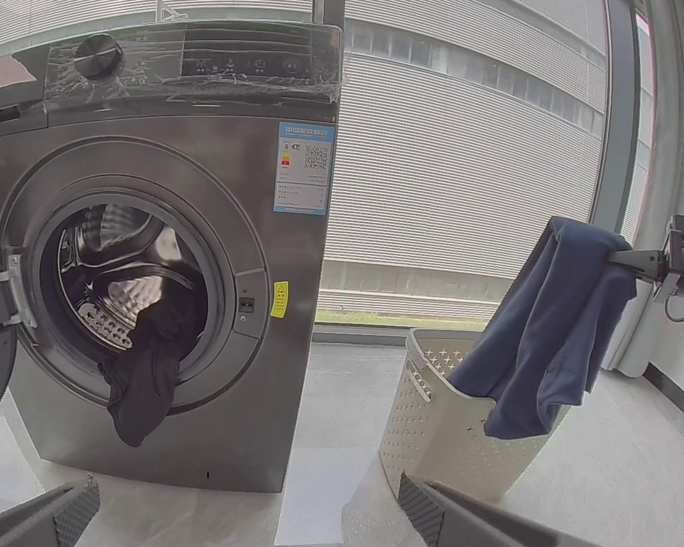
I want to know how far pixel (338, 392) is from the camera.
Pixel (338, 392) sits about 101.8 centimetres away.

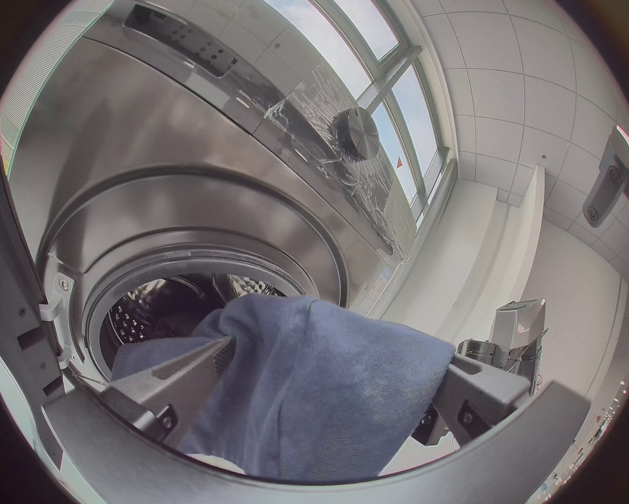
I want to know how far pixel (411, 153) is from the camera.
Pixel (411, 153) sits about 146.5 centimetres away.

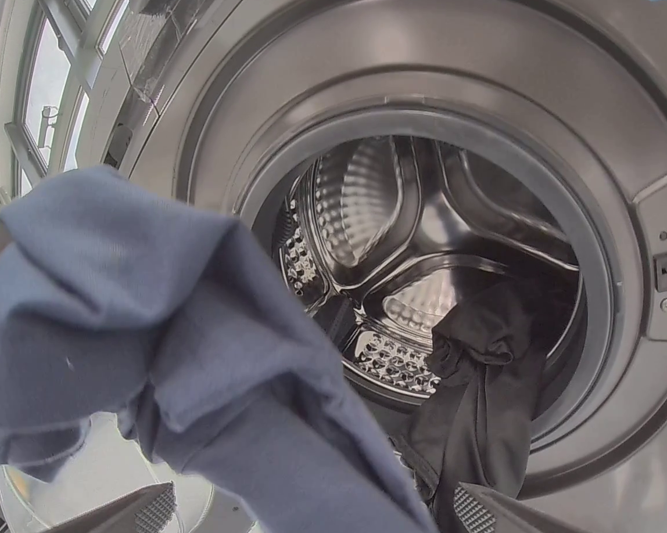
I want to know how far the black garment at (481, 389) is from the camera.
The black garment at (481, 389) sits about 26.6 centimetres away.

